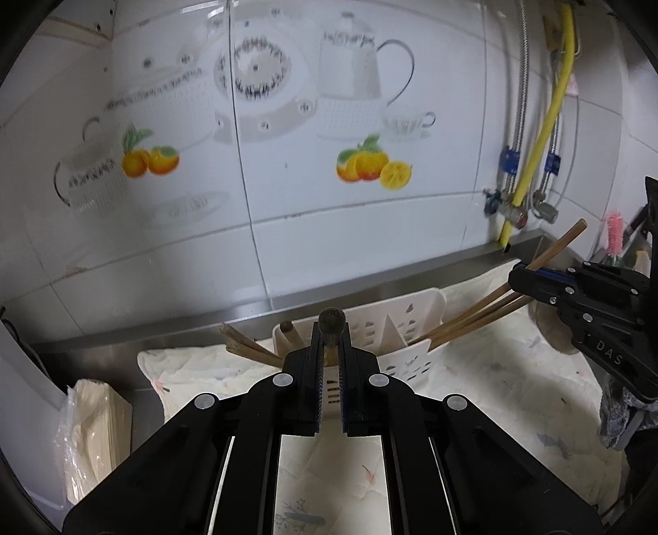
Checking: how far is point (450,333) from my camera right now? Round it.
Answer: 0.25 m
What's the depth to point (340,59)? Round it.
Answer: 0.19 m
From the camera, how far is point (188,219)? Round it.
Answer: 0.24 m
